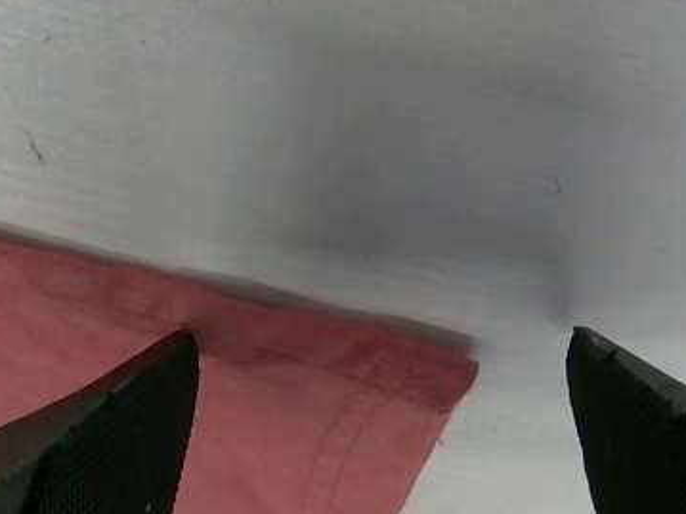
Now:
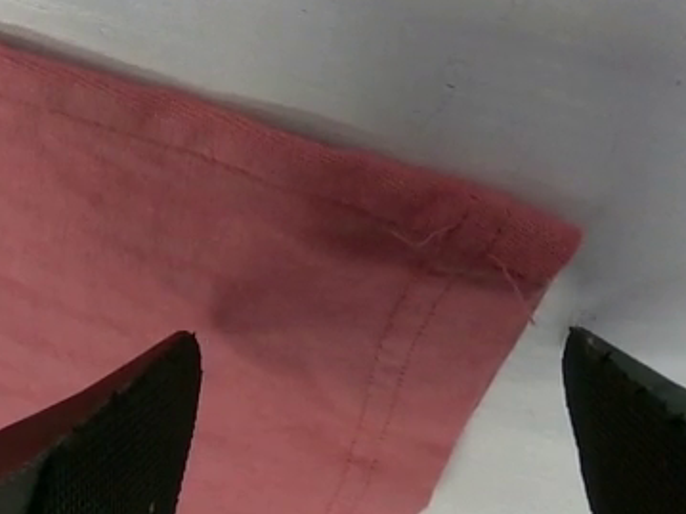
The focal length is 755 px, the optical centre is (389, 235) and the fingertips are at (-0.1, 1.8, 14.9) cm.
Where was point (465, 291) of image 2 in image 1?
[386, 416]
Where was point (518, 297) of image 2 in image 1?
[429, 419]
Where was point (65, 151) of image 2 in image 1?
[39, 319]
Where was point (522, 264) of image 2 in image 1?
[431, 393]
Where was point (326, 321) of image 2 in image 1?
[267, 447]
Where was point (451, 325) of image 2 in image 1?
[376, 444]
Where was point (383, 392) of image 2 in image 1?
[318, 503]
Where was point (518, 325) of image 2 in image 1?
[430, 442]
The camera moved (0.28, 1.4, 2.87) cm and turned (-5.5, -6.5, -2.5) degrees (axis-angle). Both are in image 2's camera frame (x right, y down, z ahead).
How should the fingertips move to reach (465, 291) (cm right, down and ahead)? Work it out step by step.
Match in image 1: (386, 416)
Lens distortion: small
Corrected for the turn = (386, 416) rotated by (5.5, 6.5, 2.5) degrees = (465, 343)
Disparity in y = 343 − 291 = 52 px
Pixels from centre = 343 − 235 = 108 px
Depth = (focal length × move down − pixels from centre × move ahead) / disparity = (755 × 1.4 − 108 × 2.87) / 52 = (1057 − 309.96) / 52 = 747.04 / 52 = 14.4 cm
Right of the camera = (x − centre x) × depth / focal length = (465 − 389) × 14.4 / 755 = 1.4 cm
Down from the camera = (y − centre y) × depth / focal length = (291 − 235) × 14.4 / 755 = 1.1 cm
Offset = (right, down, depth) − fingertips = (1.4, 1.1, 14.4) − (-0.1, 1.8, 14.9) = (1.5, -0.7, -0.5) cm
If I closed now, would that point be between the fingertips? yes
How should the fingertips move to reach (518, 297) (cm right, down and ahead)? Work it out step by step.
Match in image 1: (429, 419)
Lens distortion: small
Corrected for the turn = (429, 419) rotated by (5.5, 6.5, 2.5) degrees = (508, 349)
Disparity in y = 349 − 297 = 52 px
Pixels from centre = 349 − 235 = 114 px
Depth = (focal length × move down − pixels from centre × move ahead) / disparity = (755 × 1.4 − 114 × 2.87) / 52 = (1057 − 327.18) / 52 = 729.82 / 52 = 14.0 cm
Right of the camera = (x − centre x) × depth / focal length = (518 − 389) × 14.0 / 755 = 2.4 cm
Down from the camera = (y − centre y) × depth / focal length = (297 − 235) × 14.0 / 755 = 1.1 cm
Offset = (right, down, depth) − fingertips = (2.4, 1.1, 14.0) − (-0.1, 1.8, 14.9) = (2.5, -0.7, -0.9) cm
If I closed now, would that point be between the fingertips? maybe
